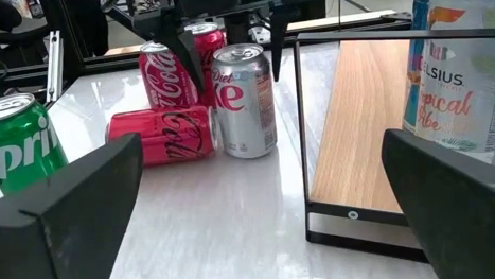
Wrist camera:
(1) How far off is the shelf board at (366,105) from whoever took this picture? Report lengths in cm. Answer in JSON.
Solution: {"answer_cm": 39.1}
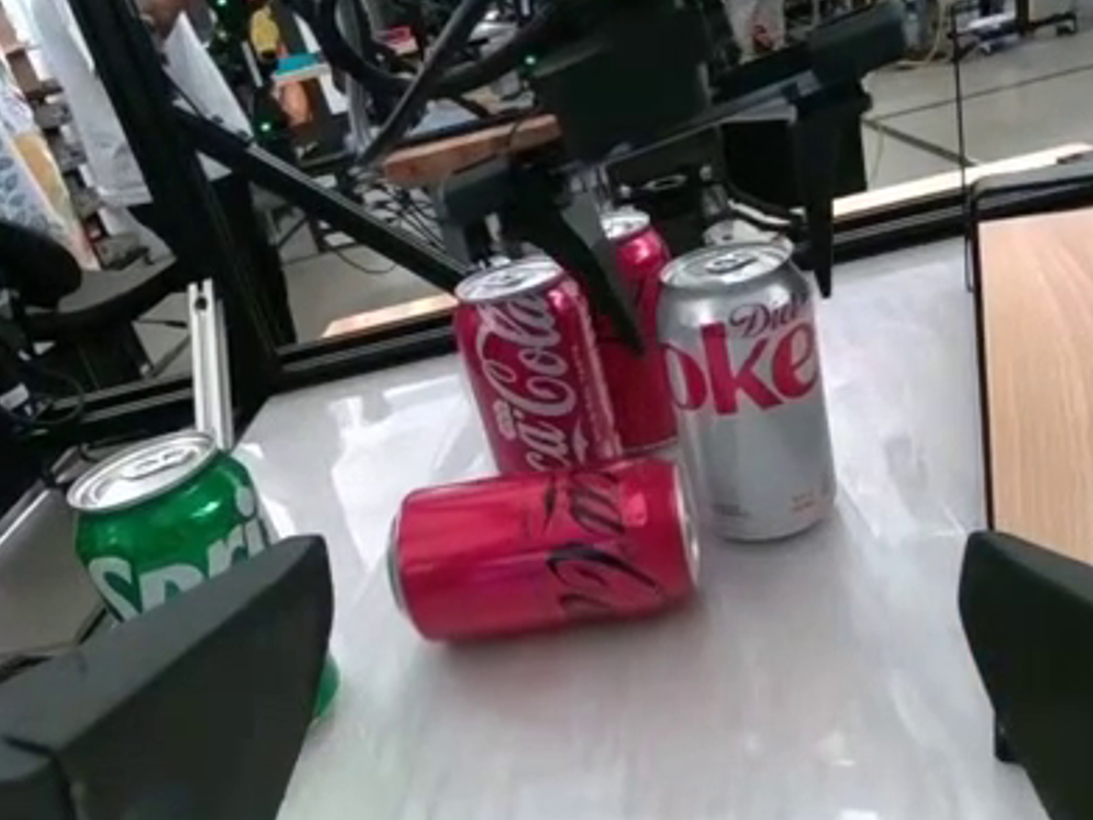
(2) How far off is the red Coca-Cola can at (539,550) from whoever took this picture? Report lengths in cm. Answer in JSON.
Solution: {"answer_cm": 36.8}
